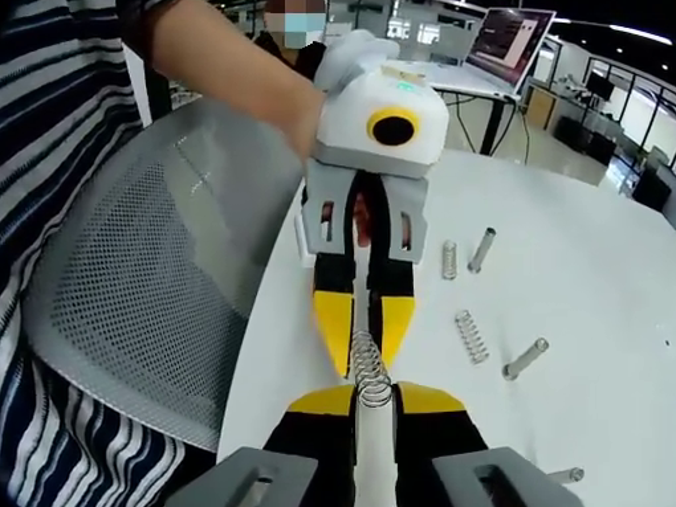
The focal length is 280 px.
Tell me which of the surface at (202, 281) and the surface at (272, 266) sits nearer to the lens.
surface at (202, 281)
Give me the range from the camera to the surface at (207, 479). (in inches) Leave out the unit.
1.7
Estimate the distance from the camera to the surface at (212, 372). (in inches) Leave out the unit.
8.3
